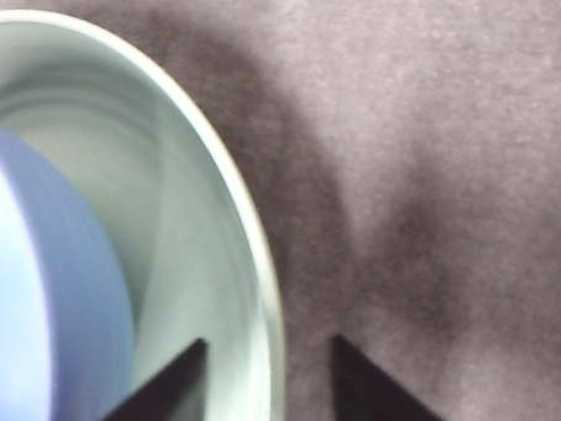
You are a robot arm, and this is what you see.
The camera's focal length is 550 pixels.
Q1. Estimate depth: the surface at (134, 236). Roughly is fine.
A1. 6 inches from the camera.

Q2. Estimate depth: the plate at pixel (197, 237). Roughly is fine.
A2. 6 inches from the camera.

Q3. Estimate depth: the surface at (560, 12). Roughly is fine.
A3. 5 inches from the camera.

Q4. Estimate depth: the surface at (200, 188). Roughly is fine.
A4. 6 inches from the camera.

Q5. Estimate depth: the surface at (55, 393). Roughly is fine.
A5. 4 inches from the camera.

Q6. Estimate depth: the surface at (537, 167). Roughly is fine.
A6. 5 inches from the camera.

